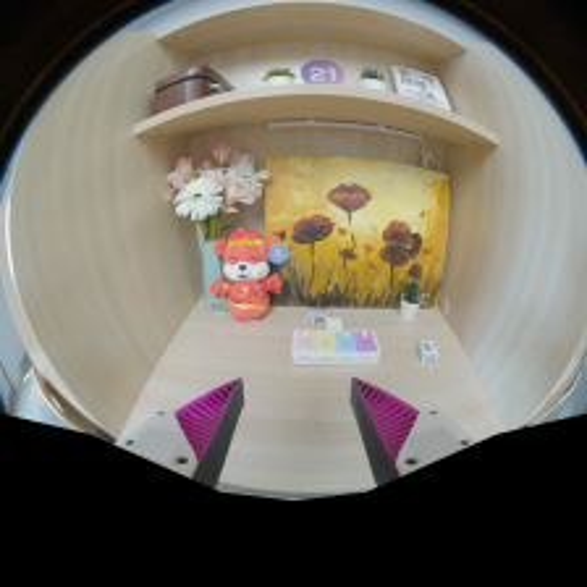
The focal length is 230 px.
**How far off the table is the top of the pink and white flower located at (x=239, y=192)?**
approx. 345 millimeters

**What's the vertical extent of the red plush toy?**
approx. 204 millimeters

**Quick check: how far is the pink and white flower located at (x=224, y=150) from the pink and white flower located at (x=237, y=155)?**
approx. 51 millimeters

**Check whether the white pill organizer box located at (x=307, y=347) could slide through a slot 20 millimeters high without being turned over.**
nope

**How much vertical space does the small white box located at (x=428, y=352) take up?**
approx. 24 millimeters

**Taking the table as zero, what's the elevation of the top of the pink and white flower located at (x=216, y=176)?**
approx. 368 millimeters

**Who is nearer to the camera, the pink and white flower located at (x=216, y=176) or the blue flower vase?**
the pink and white flower

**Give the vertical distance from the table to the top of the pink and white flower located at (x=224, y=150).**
approx. 430 millimeters

